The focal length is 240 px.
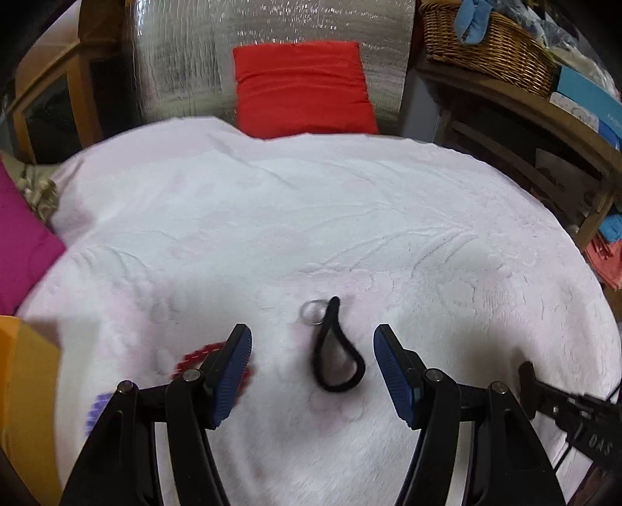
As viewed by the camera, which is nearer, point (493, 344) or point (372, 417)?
point (372, 417)

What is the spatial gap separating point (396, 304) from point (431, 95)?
103.2cm

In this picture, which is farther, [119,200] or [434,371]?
[119,200]

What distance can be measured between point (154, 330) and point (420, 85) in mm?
1116

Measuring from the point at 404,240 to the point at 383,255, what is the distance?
3.5cm

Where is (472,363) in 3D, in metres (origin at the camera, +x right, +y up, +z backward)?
(0.123, -0.073, -0.141)

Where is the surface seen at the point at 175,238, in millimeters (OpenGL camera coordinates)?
(-148, 31, -231)

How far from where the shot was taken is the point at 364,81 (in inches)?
22.50

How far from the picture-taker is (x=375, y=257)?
20.6 centimetres

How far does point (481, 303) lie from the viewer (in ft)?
0.56

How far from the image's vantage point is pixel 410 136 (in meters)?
0.87

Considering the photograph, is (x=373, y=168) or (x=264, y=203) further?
(x=373, y=168)

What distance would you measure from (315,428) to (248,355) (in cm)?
6.5

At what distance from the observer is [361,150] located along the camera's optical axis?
39.9 centimetres

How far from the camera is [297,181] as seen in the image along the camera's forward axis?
0.989ft

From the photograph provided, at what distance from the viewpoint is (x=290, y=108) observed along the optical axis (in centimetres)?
52.5

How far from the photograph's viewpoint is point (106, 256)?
21.0 cm

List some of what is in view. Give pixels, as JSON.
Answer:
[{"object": "purple bead bracelet", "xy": [95, 409]}, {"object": "small silver ring", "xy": [311, 312]}, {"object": "wicker basket", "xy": [486, 43]}, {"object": "red bead bracelet", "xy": [194, 356]}, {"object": "magenta pillow", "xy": [19, 241]}, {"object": "thin black hair tie", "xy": [337, 352]}]
